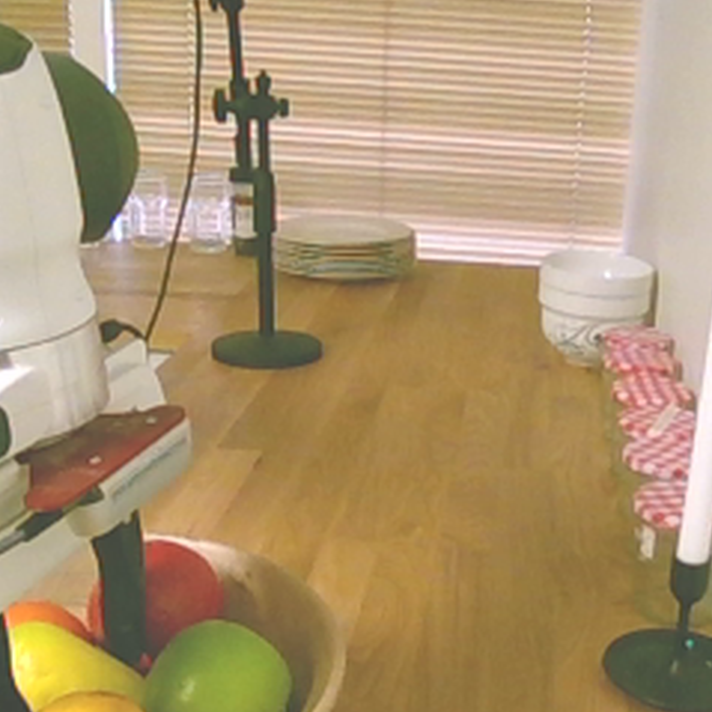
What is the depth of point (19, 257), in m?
0.494
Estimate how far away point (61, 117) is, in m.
0.503
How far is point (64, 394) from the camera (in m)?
0.524
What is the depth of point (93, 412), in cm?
54.2
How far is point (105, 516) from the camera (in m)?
0.601
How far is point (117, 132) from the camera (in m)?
0.607
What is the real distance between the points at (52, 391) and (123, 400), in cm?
8.6
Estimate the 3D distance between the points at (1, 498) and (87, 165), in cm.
17.8
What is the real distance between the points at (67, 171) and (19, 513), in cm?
15.9
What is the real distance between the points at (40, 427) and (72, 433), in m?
0.036
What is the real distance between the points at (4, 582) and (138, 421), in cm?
11.8
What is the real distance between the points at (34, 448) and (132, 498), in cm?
9.2
